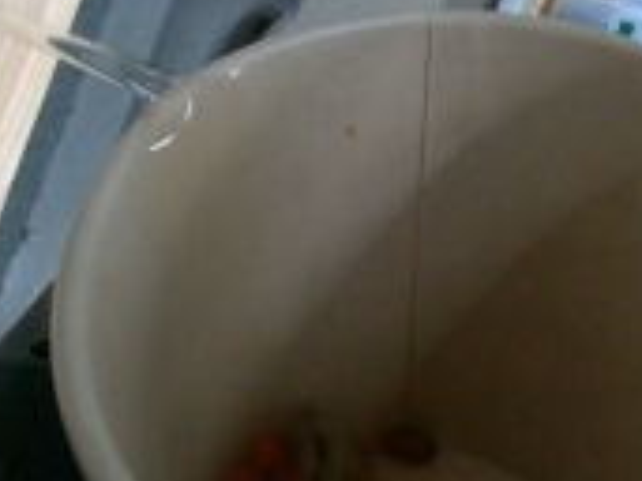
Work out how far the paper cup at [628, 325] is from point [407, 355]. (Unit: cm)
4.2 centimetres

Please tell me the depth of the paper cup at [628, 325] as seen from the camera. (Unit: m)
0.108 metres

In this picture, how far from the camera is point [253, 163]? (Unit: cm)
9.6 centimetres

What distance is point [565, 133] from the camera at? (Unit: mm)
103 millimetres

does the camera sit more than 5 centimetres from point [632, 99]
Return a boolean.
true

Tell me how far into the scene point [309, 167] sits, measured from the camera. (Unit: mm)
103 millimetres

